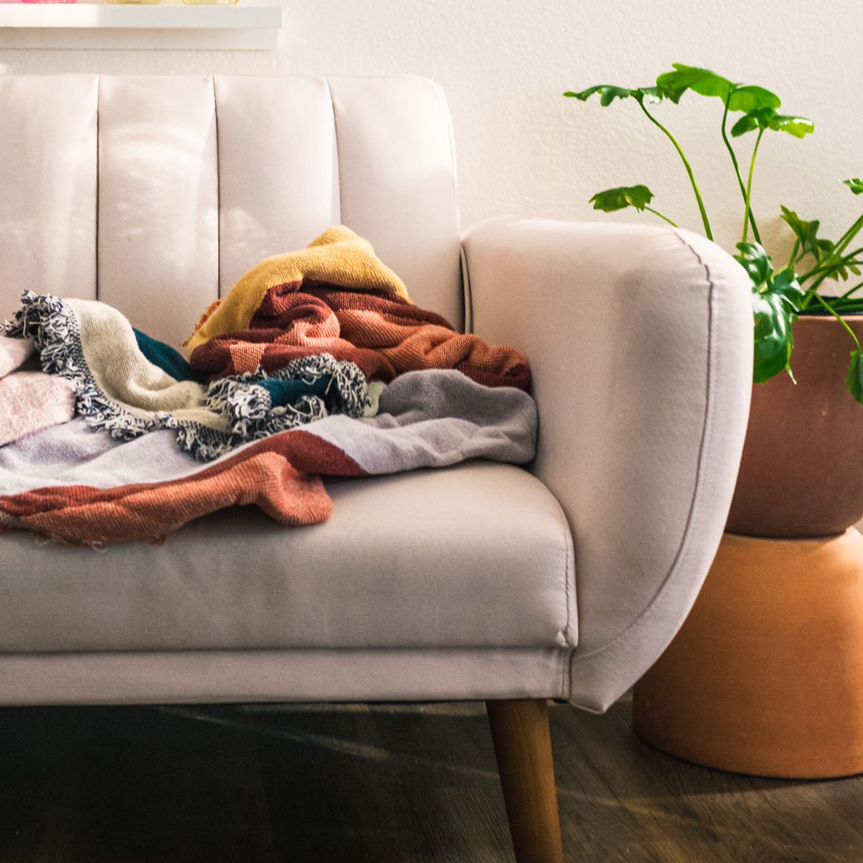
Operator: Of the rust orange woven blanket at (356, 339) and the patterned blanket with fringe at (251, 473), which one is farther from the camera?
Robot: The rust orange woven blanket.
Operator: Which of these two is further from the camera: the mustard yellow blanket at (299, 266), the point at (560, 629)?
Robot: The mustard yellow blanket at (299, 266).
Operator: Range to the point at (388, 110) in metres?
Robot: Approx. 1.99 m.
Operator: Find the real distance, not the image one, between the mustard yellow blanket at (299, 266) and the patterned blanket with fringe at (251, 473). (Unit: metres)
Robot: Approx. 0.38 m.
